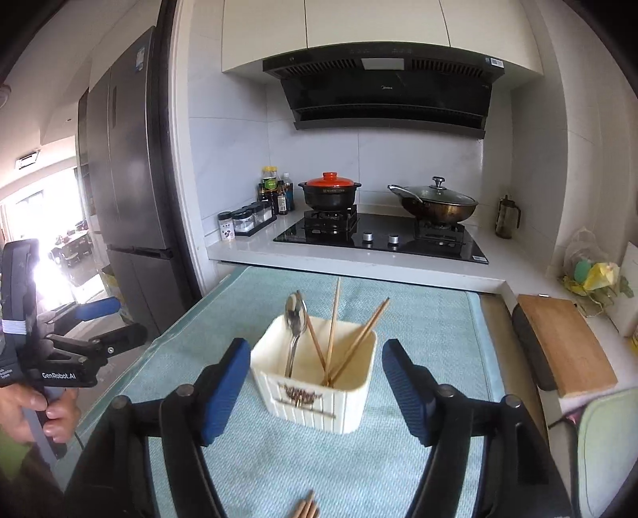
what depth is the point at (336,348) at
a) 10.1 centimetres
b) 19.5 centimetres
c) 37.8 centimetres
c)

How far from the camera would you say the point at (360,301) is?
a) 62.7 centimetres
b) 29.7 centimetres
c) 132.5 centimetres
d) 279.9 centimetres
a)

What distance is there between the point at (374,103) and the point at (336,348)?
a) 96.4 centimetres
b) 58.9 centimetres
a)

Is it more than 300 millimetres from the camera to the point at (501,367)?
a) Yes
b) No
a)

